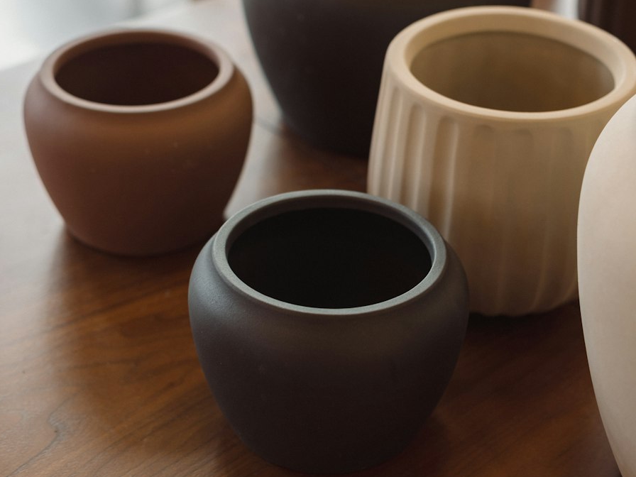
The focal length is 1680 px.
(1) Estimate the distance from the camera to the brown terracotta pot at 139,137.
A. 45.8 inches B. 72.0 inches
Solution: A
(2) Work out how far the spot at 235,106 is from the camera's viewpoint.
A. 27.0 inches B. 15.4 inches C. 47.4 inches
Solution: C
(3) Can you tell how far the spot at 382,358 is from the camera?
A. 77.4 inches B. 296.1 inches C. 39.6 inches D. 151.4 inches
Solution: C
